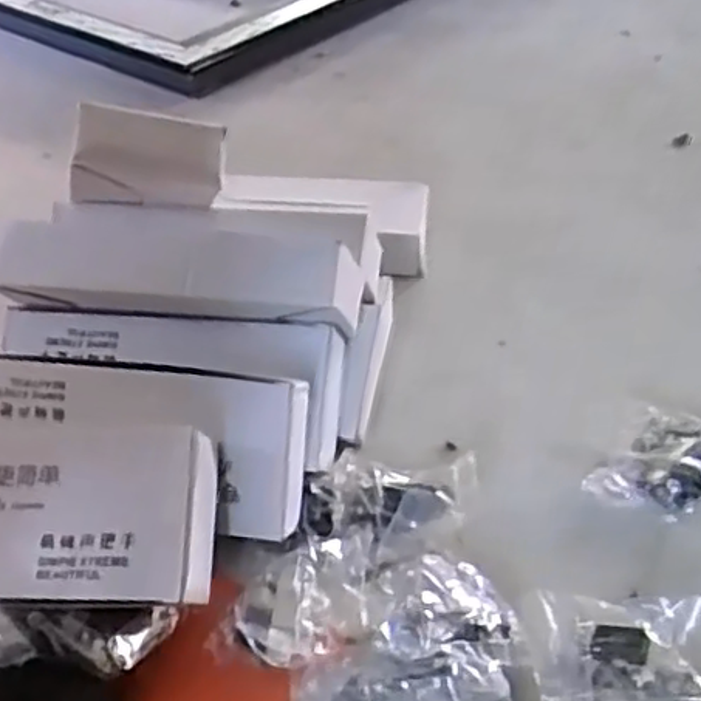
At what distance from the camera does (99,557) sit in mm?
473

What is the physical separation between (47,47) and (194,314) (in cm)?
79.7

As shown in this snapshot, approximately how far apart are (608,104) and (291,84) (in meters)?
0.386

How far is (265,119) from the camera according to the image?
43.58 inches

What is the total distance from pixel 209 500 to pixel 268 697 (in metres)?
0.102

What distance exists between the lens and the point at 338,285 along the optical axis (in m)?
0.527

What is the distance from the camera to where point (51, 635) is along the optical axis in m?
0.458

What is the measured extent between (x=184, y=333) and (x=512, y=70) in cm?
85.5

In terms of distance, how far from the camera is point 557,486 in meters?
0.589

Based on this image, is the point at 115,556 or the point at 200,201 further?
the point at 200,201

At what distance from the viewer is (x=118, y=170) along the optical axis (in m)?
0.557

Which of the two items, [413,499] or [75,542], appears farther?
[413,499]

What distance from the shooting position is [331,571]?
51.0 centimetres

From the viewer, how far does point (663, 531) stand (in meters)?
0.560

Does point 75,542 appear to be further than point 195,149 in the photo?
No

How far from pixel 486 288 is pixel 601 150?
0.306 m

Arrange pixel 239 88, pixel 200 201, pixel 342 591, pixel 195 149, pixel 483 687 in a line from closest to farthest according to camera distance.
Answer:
1. pixel 483 687
2. pixel 342 591
3. pixel 195 149
4. pixel 200 201
5. pixel 239 88

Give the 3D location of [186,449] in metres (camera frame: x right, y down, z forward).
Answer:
(-0.087, 0.052, 0.488)

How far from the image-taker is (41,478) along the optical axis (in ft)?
1.618

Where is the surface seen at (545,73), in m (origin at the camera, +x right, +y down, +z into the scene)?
(0.269, -0.383, 1.283)

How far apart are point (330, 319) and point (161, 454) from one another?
5.41 inches

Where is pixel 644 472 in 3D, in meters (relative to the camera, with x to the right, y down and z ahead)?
(0.185, 0.077, 0.589)

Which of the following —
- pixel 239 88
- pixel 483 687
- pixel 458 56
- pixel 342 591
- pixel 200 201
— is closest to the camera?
pixel 483 687
